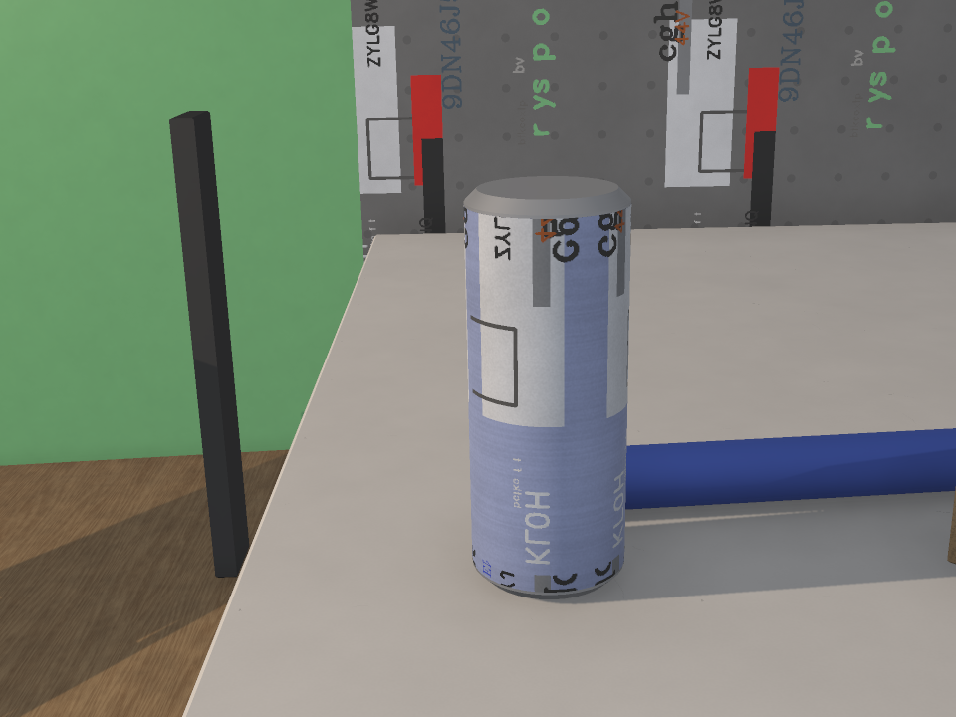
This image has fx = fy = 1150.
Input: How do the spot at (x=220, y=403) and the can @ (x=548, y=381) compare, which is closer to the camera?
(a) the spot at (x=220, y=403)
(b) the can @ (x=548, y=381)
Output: (b) the can @ (x=548, y=381)
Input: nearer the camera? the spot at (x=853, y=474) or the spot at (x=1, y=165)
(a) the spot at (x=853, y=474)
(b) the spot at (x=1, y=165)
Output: (a) the spot at (x=853, y=474)
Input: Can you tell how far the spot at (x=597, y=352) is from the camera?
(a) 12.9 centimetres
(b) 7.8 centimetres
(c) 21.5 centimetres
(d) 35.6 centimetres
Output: (d) 35.6 centimetres
